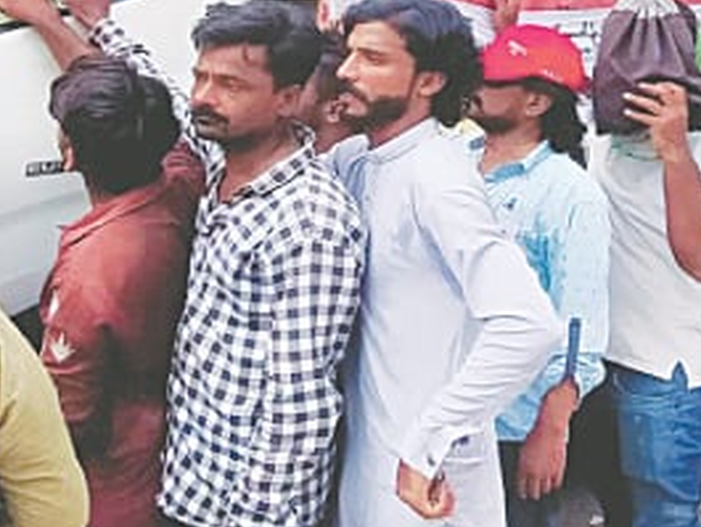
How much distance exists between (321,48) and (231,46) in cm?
20

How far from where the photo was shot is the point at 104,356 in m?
2.02

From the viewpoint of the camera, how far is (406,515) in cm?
210

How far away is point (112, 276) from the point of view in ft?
6.51

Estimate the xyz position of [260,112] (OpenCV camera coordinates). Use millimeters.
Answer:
(-160, -270, 1979)

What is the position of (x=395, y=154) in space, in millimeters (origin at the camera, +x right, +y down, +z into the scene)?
(84, -205, 2094)

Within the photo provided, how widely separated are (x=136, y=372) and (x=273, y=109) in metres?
0.54

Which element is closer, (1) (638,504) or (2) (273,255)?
(2) (273,255)

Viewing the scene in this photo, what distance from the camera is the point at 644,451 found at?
106 inches

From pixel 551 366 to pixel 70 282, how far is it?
102 centimetres

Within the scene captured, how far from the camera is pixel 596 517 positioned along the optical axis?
13.6 ft

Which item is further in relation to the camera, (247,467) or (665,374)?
(665,374)

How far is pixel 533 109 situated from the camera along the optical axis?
2484mm

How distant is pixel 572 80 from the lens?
97.5 inches

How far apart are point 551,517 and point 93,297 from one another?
120 centimetres

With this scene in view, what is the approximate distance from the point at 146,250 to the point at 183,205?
19 centimetres

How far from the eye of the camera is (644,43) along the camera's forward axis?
247 cm

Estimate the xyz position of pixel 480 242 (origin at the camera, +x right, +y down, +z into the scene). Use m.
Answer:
(0.23, -0.04, 1.96)

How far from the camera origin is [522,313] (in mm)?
1909

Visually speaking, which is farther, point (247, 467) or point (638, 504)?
point (638, 504)

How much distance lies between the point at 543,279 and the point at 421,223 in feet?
1.74
